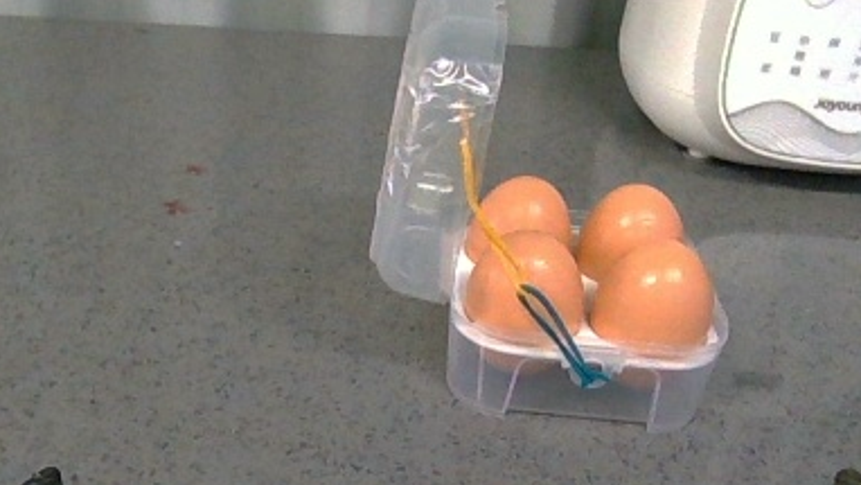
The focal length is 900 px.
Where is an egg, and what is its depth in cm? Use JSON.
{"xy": [657, 294], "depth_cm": 30.8}
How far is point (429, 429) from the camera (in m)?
0.322
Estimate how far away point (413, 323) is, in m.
0.380
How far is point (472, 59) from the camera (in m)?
0.277
